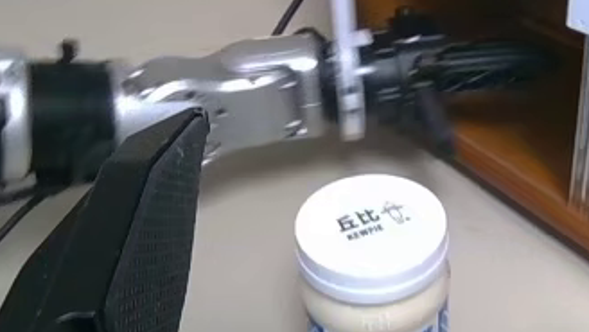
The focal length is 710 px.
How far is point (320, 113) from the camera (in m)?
0.370
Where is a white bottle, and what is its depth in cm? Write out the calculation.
Location: (370, 230)
Edges: (307, 315), (445, 300)
Apparent size = √((445 − 307)² + (315 − 300)²) = 139 px
Actual size ≈ 4.9 cm
Distance from the camera = focal length × actual size ÷ apparent size = 710 × 4.9 ÷ 139 = 25.0 cm
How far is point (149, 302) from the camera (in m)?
0.081
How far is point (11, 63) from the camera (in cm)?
31.7
